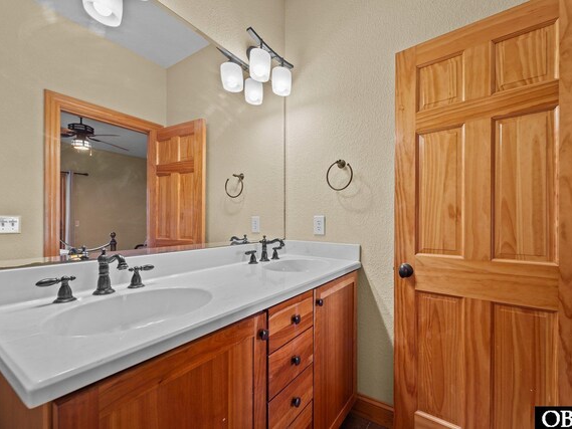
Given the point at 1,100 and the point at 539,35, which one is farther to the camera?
the point at 539,35

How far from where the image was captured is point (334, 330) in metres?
1.30

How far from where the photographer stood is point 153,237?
1.19m

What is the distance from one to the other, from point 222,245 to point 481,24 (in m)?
1.56

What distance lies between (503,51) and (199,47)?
53.0 inches

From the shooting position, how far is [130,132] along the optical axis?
107 cm

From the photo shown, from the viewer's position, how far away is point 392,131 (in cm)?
145

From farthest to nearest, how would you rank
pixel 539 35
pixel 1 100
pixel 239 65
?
pixel 239 65
pixel 539 35
pixel 1 100

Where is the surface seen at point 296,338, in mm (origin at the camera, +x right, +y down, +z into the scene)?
(38, 462, 1016)

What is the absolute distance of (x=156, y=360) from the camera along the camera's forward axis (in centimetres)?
58

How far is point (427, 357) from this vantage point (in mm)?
1257

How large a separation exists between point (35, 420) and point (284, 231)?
149 centimetres

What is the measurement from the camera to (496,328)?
1.11 m

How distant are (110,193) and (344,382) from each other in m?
1.39

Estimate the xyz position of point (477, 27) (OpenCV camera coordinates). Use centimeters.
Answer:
(81, -79, 114)

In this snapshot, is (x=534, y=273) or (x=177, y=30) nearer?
(x=534, y=273)

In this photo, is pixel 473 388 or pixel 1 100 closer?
pixel 1 100

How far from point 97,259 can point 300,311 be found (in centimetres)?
75

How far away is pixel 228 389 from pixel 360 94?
154cm

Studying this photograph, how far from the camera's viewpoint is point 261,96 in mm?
1793

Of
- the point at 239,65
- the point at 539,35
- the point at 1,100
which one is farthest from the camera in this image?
the point at 239,65

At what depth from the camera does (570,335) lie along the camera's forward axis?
0.97m

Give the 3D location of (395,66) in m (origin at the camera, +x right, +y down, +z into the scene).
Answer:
(0.56, -0.75, 1.38)
